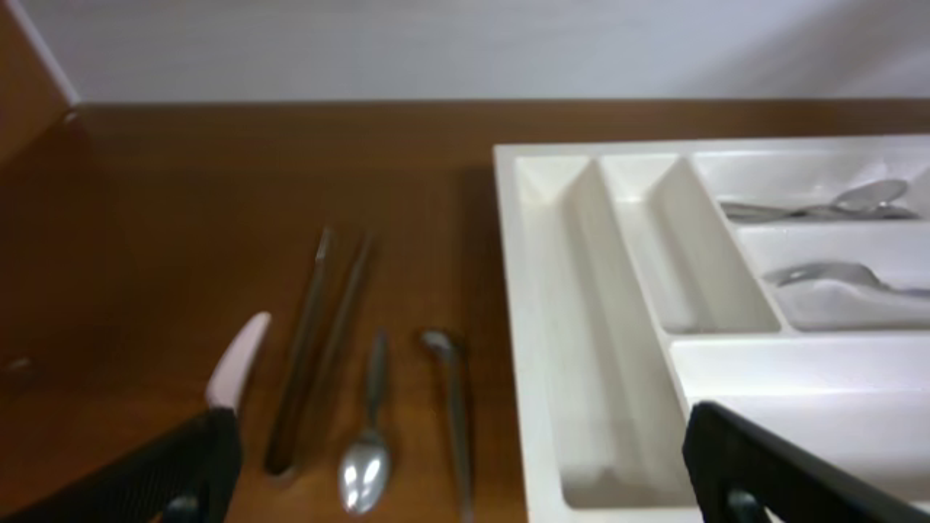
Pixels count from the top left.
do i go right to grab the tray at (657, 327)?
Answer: Yes
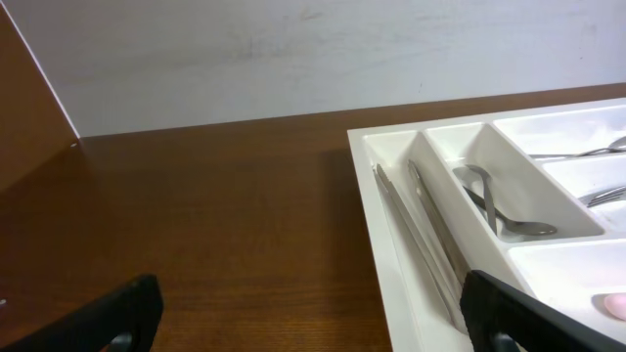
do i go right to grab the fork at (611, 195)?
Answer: Yes
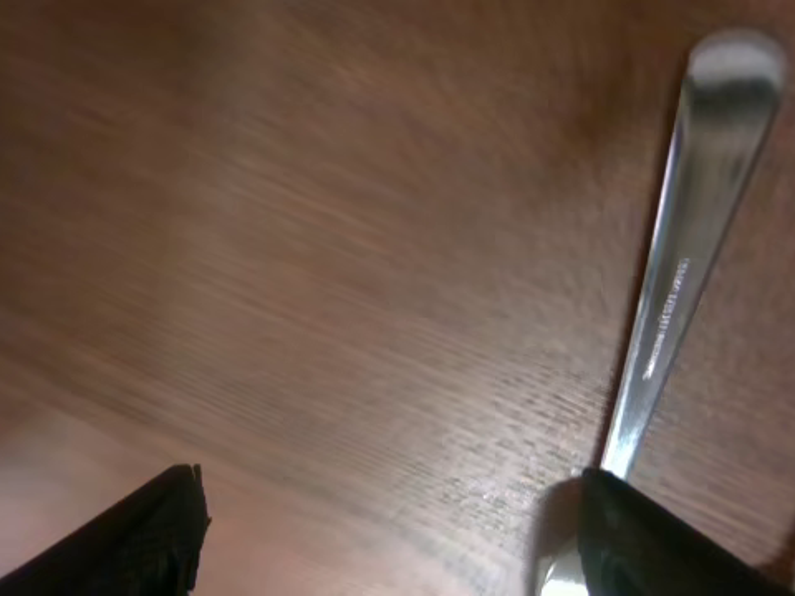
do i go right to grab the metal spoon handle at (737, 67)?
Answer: Yes
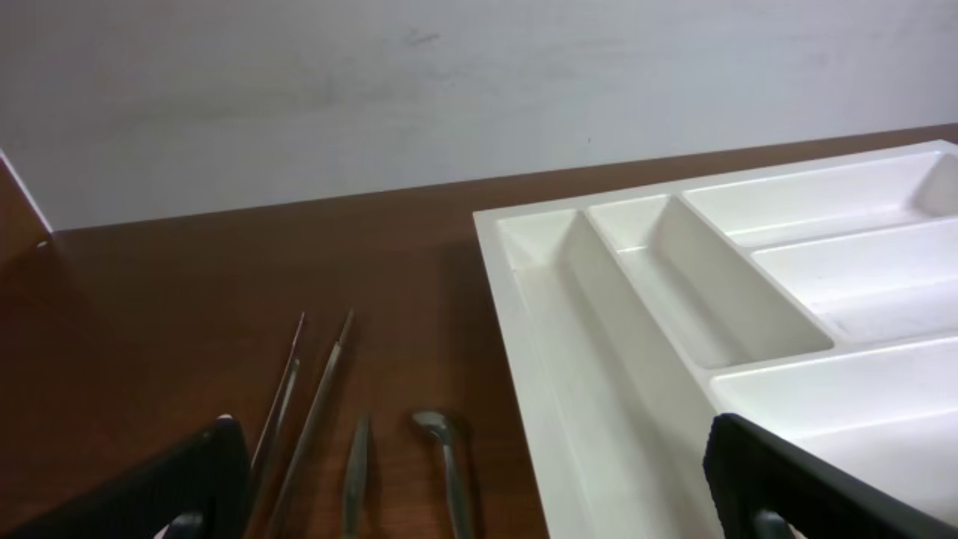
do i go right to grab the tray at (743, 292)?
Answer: Yes
